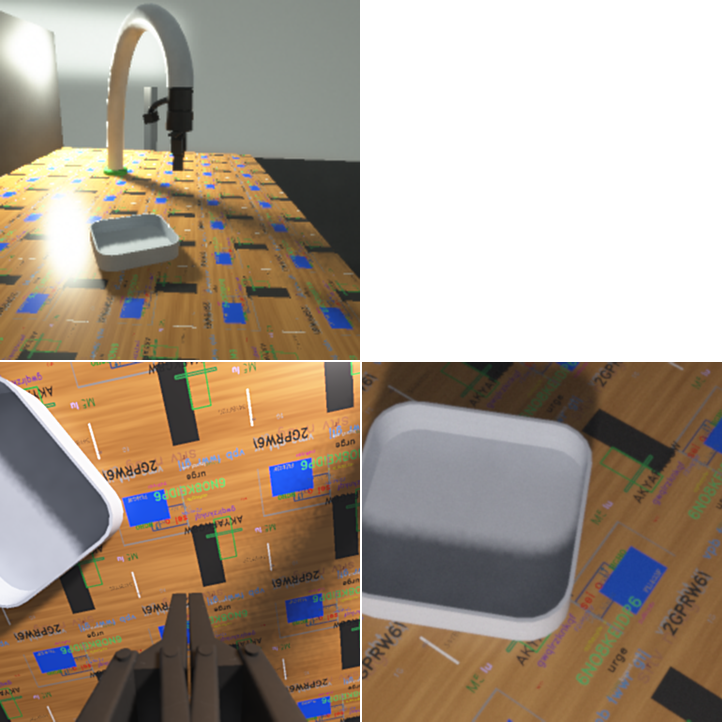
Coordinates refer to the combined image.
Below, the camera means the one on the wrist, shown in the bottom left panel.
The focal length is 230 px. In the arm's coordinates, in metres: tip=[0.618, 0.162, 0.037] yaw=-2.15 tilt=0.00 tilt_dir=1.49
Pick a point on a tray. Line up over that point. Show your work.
Tray: pixel (21, 493)
Going straight down, the gripper lands at: (187, 549)
Gap right in the picture: about -0.163 m
Gap up in the picture: about 0.063 m
Picture right, in the arm's axes = (cos(yaw), sin(yaw)) = (cos(-2.15), sin(-2.15)) = (-0.547, -0.837)
Picture up, in the arm's axes = (-sin(yaw), cos(yaw)) = (0.837, -0.547)
Move = gap right * picture right + gap up * picture up = -0.163 * (-0.547, -0.837) + 0.063 * (0.837, -0.547) = (0.142, 0.102) m
Target = tip + move = (0.618, 0.162) + (0.142, 0.102) = (0.760, 0.264) m
Length of the move = sqrt(0.142^2 + 0.102^2) = 0.175 m
Already lined up (within 0.02 m)? 0.175 >= 0.02, so no
